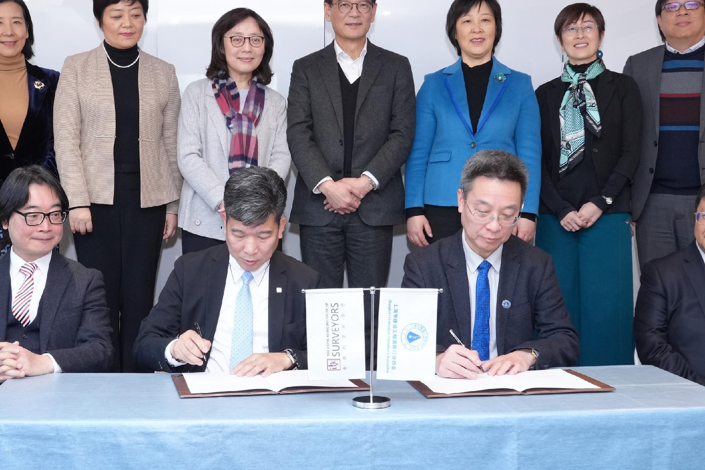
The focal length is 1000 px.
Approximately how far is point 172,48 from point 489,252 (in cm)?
277

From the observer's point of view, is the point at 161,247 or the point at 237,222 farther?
the point at 161,247

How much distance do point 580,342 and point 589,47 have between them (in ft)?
4.04

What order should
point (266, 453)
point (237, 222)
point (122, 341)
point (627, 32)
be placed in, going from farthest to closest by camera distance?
point (627, 32), point (122, 341), point (237, 222), point (266, 453)

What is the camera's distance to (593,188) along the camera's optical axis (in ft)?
13.7

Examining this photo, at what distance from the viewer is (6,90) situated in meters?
4.20

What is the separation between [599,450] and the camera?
226 centimetres

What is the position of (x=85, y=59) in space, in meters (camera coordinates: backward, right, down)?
(-4.19, -1.13, -0.74)

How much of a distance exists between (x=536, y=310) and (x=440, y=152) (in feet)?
4.08

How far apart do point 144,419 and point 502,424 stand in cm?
79

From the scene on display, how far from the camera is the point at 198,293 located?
9.81ft

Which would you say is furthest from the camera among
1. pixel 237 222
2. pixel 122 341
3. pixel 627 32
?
pixel 627 32

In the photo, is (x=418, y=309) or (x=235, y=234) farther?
(x=235, y=234)

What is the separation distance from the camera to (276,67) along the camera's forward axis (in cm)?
526

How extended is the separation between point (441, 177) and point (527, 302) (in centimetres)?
116

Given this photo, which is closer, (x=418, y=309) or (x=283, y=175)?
(x=418, y=309)

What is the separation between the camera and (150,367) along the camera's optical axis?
309 centimetres

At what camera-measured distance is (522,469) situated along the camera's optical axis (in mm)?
2229

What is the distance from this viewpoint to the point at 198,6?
520 centimetres

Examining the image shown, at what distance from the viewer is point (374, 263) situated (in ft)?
13.6

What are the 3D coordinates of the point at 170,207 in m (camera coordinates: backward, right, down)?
(-4.33, -0.80, -0.12)

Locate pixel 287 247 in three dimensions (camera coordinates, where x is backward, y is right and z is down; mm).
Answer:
(-5457, -358, 69)

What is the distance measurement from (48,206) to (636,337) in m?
1.94
